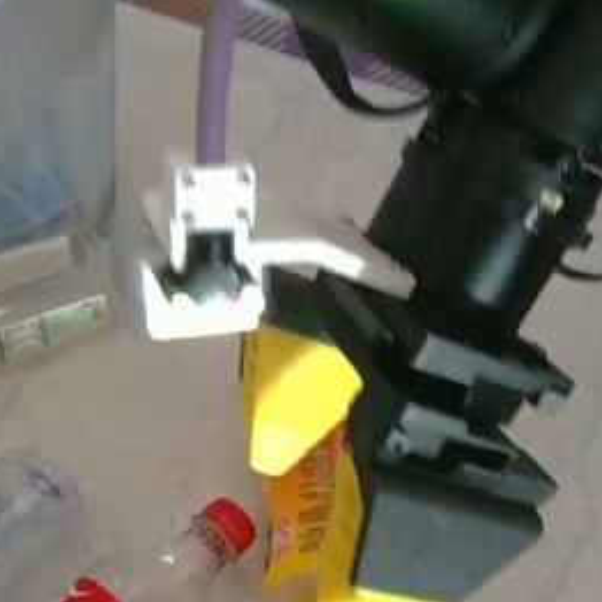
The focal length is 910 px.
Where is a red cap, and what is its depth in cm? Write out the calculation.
Location: (230, 520)
Edge pixels: (213, 501), (251, 544)
Apparent size = √((251 - 213)² + (544 - 501)²) = 57 px
True size ≈ 2.9 cm
Distance = focal length × true size / apparent size = 910 × 2.9 / 57 = 46.3 cm
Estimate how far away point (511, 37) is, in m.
0.217
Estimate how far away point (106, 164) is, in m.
0.617
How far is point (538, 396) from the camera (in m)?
0.254
